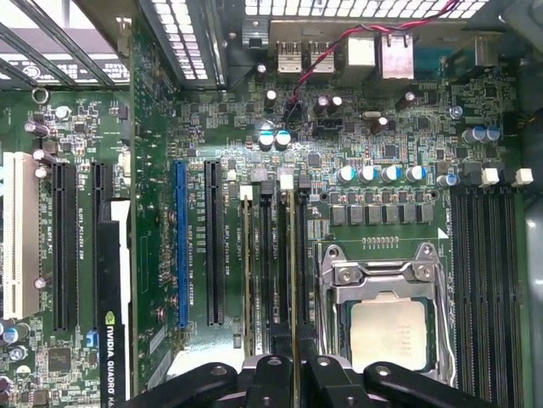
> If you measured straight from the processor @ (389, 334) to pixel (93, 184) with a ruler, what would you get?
About 18.2 centimetres.
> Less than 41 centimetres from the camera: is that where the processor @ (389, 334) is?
yes
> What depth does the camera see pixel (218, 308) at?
It's about 18.3 centimetres away.
